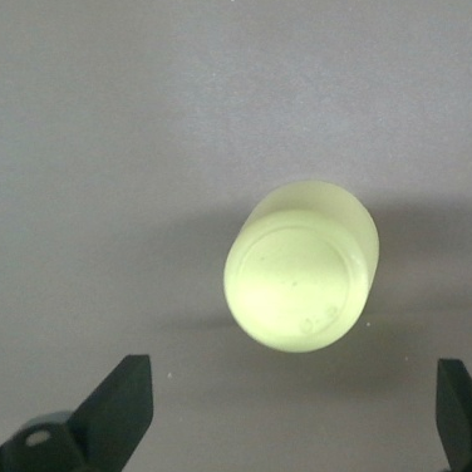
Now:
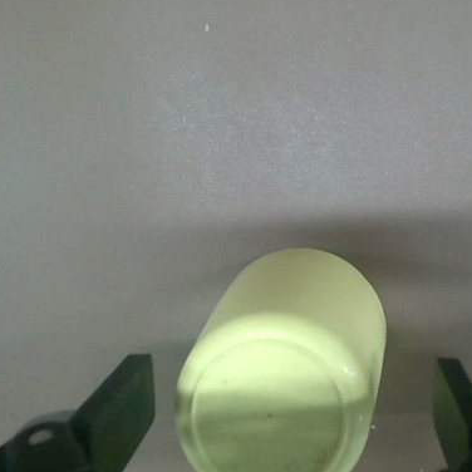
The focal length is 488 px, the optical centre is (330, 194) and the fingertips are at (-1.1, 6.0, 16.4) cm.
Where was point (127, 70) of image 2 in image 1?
[166, 34]
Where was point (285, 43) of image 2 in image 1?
[297, 11]
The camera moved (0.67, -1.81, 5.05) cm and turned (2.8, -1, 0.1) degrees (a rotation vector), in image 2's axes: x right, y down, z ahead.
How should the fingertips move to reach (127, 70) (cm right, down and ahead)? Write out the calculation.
Match in image 1: (166, 34)
Lens distortion: small
With the camera's turn undone = (166, 34) rotated by (-2.8, 1, -0.1) degrees = (177, 61)
Shift in x = 177 - 127 = 50 px
Pixels from centre = 177 - 330 = -153 px
Depth = (focal length × move right - pixels from centre × move ahead) / shift = (488 × 0.67 - (-153) × 5.05) / 50 = (326.96 - (-772.65)) / 50 = 1099.61 / 50 = 22.0 cm
Right of the camera = (x - centre x) × depth / focal length = (127 - 330) × 22.0 / 488 = -9.2 cm
Down from the camera = (y - centre y) × depth / focal length = (70 - 194) × 22.0 / 488 = -5.6 cm
Offset = (right, down, depth) - fingertips = (-9.2, -5.6, 22.0) - (-1.1, 6.0, 16.4) = (-8.1, -11.6, 5.6) cm
Is that point where the fingertips would close? no
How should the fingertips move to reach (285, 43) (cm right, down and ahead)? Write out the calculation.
Match in image 1: (297, 11)
Lens distortion: small
With the camera's turn undone = (297, 11) rotated by (-2.8, 1, -0.1) degrees = (306, 38)
Shift in x = 306 - 285 = 21 px
Pixels from centre = 306 - 330 = -24 px
Depth = (focal length × move right - pixels from centre × move ahead) / shift = (488 × 0.67 - (-24) × 5.05) / 21 = (326.96 - (-121.2)) / 21 = 448.16 / 21 = 21.3 cm
Right of the camera = (x - centre x) × depth / focal length = (285 - 330) × 21.3 / 488 = -2.0 cm
Down from the camera = (y - centre y) × depth / focal length = (43 - 194) × 21.3 / 488 = -6.6 cm
Offset = (right, down, depth) - fingertips = (-2.0, -6.6, 21.3) - (-1.1, 6.0, 16.4) = (-0.9, -12.6, 4.9) cm
Is that point where the fingertips would close? no
